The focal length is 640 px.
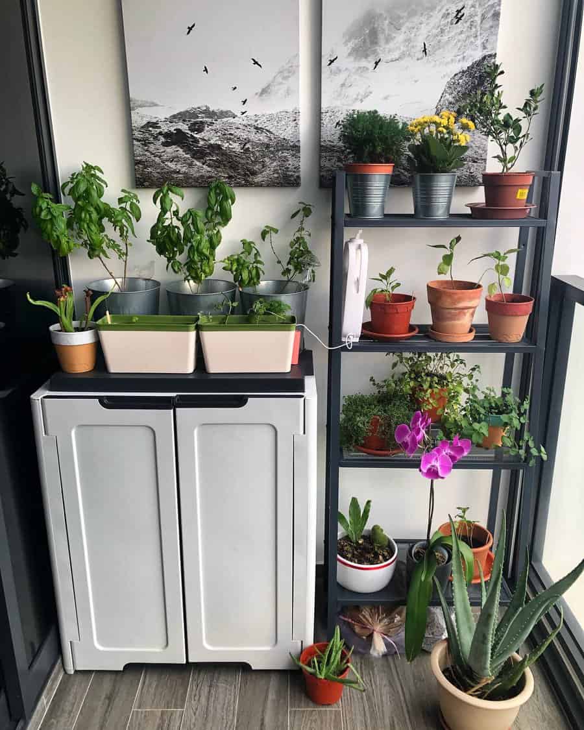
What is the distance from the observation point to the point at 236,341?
1854 mm

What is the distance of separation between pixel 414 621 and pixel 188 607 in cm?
71

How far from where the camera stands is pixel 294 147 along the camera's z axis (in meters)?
2.06

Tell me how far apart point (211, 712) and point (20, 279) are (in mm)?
1426

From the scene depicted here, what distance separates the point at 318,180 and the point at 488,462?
107cm

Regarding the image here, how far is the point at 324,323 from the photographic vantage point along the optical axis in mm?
2252

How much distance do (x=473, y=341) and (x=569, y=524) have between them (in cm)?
79

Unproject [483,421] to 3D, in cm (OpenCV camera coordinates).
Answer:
(61, 18, 205)

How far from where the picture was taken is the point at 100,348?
2072 mm

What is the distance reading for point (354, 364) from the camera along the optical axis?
2297 millimetres

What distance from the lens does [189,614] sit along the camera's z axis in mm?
2014

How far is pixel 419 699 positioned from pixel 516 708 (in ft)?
1.09

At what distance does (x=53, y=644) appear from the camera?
6.84ft

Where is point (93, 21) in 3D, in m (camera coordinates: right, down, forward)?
(-0.61, -1.06, 1.98)

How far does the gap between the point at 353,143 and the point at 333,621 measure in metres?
1.56

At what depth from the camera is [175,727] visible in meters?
1.91

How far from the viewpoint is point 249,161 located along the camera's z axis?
81.7 inches

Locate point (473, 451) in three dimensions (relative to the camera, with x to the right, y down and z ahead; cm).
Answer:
(61, 29, 215)
